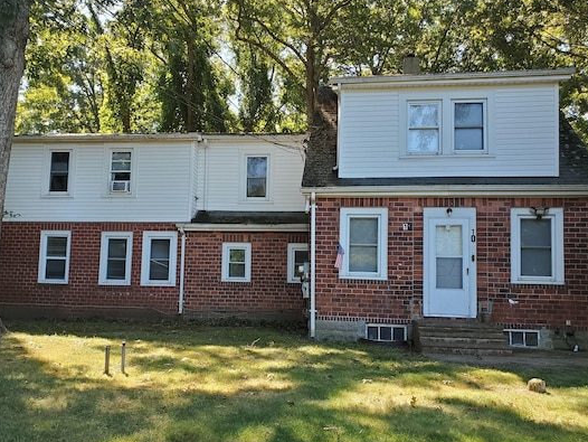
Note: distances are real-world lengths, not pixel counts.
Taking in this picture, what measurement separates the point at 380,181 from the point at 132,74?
966 cm

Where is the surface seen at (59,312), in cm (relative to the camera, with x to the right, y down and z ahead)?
(-688, 269, 1349)

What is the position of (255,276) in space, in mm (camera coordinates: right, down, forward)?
(-1088, 1577, 13102)

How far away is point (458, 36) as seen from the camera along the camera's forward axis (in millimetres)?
19840

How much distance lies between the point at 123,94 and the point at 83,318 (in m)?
12.5

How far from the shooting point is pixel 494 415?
4.66 m

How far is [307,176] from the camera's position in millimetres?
10544

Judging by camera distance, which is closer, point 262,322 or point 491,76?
point 491,76

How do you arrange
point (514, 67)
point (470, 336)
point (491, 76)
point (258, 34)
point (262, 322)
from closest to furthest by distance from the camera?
point (470, 336)
point (491, 76)
point (262, 322)
point (514, 67)
point (258, 34)

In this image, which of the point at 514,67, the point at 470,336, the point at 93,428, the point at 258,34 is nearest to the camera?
the point at 93,428

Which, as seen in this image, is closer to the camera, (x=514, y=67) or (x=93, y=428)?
(x=93, y=428)

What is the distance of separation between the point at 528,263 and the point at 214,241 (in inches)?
314

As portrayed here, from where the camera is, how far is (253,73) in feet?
79.1

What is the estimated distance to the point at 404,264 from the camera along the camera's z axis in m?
9.84

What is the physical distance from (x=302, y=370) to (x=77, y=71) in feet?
79.5

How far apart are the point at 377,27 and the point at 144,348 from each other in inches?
653

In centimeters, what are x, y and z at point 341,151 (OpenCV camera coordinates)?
(107, -157, 1071)

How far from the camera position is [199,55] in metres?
20.6

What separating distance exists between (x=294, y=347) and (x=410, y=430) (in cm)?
472

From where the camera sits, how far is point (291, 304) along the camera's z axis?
1287cm

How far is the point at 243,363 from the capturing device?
23.2 ft

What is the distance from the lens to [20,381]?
5552mm

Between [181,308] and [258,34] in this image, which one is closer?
[181,308]
